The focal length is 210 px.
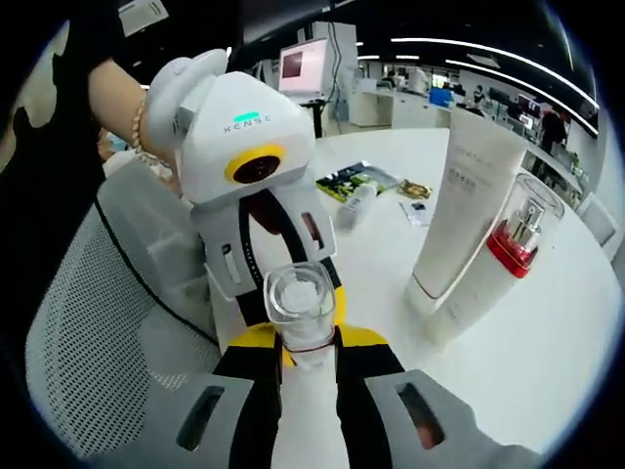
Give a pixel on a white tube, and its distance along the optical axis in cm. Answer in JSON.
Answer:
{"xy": [469, 195], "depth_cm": 10.6}

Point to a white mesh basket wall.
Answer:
(88, 332)

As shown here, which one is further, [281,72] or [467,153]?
[281,72]

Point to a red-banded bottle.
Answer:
(508, 254)

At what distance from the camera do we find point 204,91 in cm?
6.5

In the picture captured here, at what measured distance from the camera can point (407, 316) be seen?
7.37 inches

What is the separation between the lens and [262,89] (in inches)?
2.73

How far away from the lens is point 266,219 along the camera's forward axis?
0.501 feet

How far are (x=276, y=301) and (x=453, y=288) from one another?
13.7 centimetres

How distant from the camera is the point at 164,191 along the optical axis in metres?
0.280

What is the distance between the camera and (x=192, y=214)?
0.118m

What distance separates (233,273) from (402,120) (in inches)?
119.05

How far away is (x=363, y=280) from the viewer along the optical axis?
227 millimetres

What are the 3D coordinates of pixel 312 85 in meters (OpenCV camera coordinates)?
(0.014, -0.534, 0.596)

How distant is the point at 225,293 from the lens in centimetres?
12.3

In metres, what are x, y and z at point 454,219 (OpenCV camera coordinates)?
(0.105, -0.012, 0.123)

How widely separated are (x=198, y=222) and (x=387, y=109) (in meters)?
3.969

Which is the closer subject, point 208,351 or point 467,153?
point 467,153

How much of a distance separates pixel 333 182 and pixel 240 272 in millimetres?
312

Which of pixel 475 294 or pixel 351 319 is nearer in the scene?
pixel 475 294
